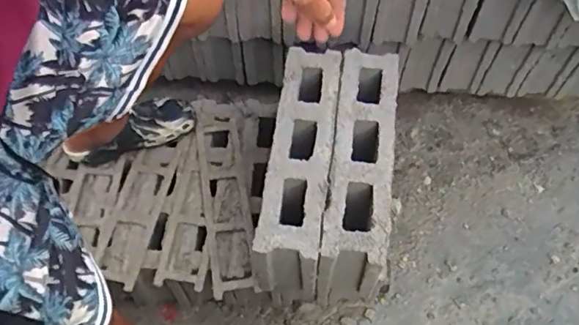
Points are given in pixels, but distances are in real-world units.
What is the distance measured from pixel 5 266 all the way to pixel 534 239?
3.853ft

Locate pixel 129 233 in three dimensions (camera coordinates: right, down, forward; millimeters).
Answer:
(-309, 138, 1010)

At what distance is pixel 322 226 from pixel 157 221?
391 millimetres

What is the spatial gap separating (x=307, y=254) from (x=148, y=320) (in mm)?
607

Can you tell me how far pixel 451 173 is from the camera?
1.39 m

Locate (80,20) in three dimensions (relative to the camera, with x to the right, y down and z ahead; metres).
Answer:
(-0.242, -0.164, 0.607)

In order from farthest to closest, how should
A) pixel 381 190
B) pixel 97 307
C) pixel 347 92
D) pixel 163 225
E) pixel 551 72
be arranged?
1. pixel 551 72
2. pixel 163 225
3. pixel 347 92
4. pixel 381 190
5. pixel 97 307

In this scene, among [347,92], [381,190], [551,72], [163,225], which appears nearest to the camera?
[381,190]

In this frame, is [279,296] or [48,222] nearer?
[48,222]

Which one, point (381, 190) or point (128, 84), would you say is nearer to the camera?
point (128, 84)

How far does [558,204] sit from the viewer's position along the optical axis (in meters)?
1.33

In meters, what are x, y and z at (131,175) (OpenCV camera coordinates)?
(-0.325, 0.026, 1.079)

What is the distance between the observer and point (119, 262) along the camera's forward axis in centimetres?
97.6

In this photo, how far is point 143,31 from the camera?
27.02 inches

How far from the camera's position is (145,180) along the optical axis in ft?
3.52

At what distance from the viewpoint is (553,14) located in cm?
107.7

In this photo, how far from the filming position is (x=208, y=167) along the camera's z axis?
42.59 inches

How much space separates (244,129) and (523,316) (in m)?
0.77

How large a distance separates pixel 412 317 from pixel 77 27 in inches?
37.18

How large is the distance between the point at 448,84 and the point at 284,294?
2.313 ft

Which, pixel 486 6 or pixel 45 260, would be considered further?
pixel 486 6

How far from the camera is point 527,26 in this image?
1138 mm

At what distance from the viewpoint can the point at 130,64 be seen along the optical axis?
698mm
